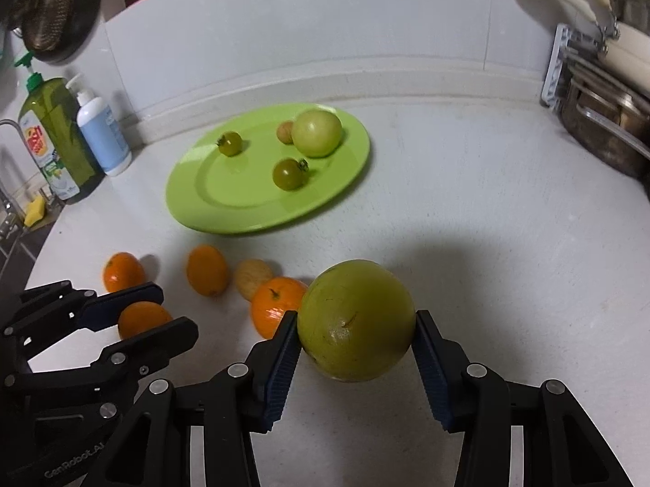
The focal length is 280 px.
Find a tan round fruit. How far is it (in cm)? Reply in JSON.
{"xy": [252, 272], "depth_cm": 17.2}
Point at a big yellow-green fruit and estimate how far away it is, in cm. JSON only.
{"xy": [356, 317], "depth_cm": 9.5}
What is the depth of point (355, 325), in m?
0.094
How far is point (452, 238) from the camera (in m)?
0.212
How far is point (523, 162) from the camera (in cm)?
27.6
